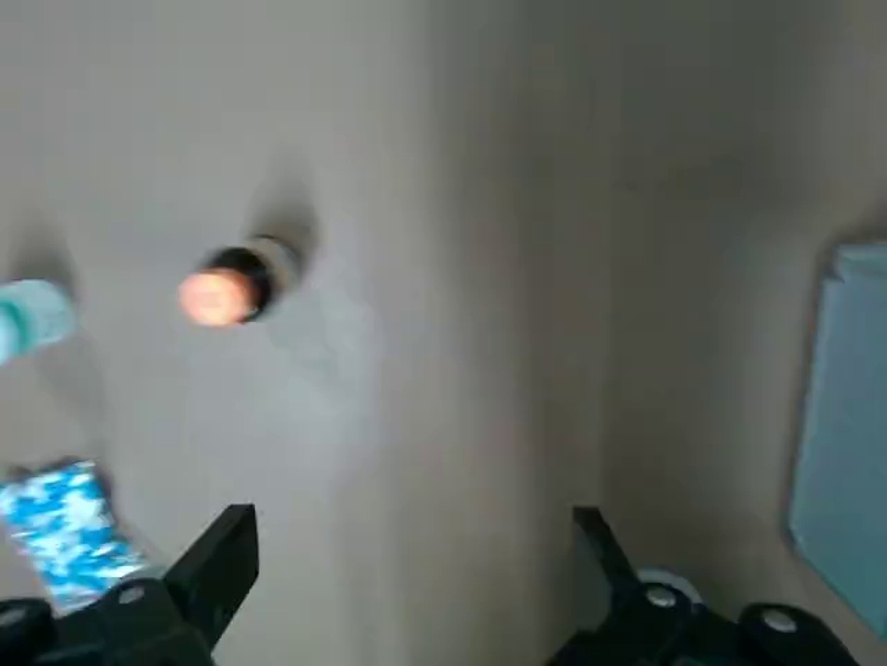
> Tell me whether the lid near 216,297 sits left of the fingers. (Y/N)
Y.
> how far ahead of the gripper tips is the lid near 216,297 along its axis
Approx. 13 cm.
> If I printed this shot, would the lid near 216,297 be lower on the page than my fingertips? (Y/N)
N.
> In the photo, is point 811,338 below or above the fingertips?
Above.
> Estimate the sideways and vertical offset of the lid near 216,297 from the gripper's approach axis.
Left: 11 cm and up: 6 cm.
